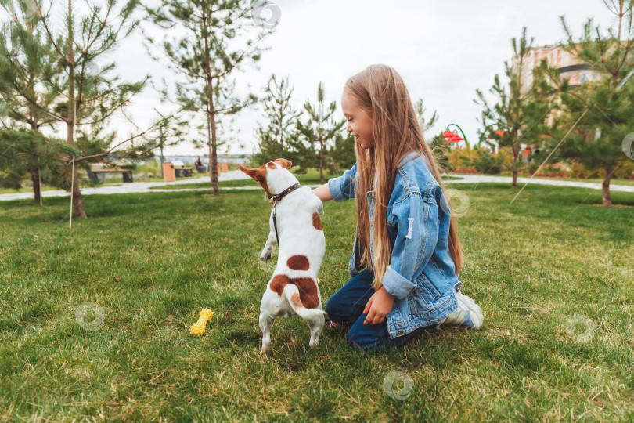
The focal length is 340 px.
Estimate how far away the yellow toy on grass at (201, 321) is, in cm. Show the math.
Edge pixels: (209, 308), (194, 336)
Actual span ~ 19.4 cm
Span in pixels = sqrt((209 - 194)**2 + (336 - 308)**2) = 32 px
Depth = focal length * actual span / span in pixels = 340 * 19.4 / 32 = 206.1 cm
